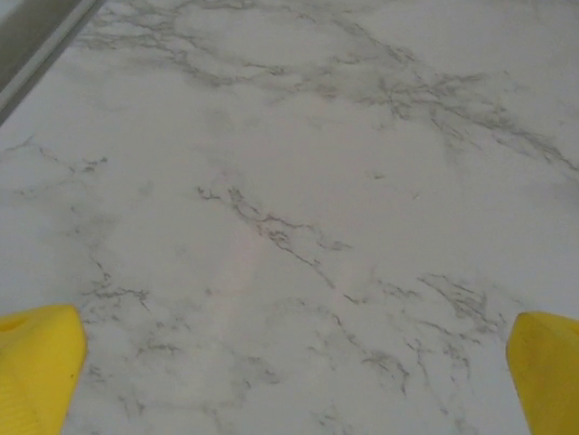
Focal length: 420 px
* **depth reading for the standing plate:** standing plate not found
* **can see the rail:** true
